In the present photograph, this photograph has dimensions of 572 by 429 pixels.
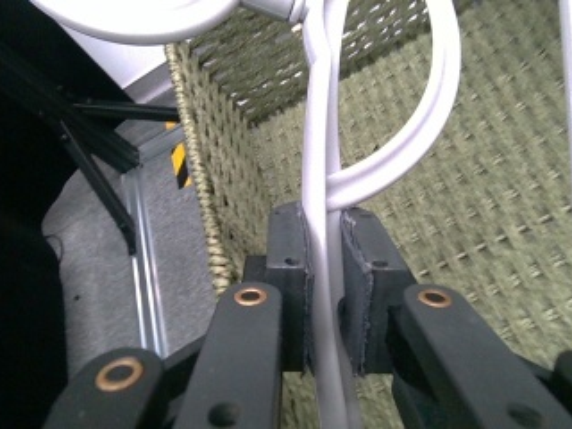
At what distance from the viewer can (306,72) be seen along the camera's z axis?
12.35 inches

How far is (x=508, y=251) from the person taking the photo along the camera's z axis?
0.225m

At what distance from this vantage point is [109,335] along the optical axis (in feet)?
3.490

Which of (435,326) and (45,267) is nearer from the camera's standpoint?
(435,326)

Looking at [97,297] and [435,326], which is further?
[97,297]

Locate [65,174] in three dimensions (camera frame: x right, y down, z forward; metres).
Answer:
(-0.712, -0.130, 1.236)

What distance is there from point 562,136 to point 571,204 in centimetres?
4.6

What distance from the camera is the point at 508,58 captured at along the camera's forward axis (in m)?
0.274

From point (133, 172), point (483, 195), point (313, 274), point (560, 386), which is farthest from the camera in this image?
point (133, 172)

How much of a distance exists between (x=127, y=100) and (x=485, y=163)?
3.949 feet

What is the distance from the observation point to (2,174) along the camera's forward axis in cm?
107.4

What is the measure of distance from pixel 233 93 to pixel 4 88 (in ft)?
3.031

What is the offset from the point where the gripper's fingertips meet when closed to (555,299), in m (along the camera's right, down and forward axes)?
(0.135, 0.038, 0.094)

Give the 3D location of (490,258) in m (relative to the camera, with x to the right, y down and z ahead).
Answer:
(0.120, 0.026, 0.227)

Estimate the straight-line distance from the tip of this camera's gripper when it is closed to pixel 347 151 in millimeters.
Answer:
193

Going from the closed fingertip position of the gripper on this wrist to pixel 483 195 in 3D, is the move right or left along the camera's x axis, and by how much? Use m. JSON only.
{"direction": "right", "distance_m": 0.115}

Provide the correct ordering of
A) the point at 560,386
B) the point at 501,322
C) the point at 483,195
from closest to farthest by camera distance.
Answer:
the point at 560,386 < the point at 501,322 < the point at 483,195

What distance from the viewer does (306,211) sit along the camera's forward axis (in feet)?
0.299

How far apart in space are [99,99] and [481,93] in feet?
3.805

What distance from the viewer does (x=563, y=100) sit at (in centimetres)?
24.7

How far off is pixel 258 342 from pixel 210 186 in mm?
132

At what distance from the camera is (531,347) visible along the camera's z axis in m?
0.202

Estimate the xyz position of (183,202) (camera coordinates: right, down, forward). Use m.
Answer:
(-0.310, -0.035, 1.167)

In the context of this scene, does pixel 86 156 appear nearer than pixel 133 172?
Yes

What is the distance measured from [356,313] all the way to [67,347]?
49.75 inches

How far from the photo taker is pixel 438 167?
263mm

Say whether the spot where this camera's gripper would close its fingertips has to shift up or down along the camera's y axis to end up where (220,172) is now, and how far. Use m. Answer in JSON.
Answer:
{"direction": "up", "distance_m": 0.031}
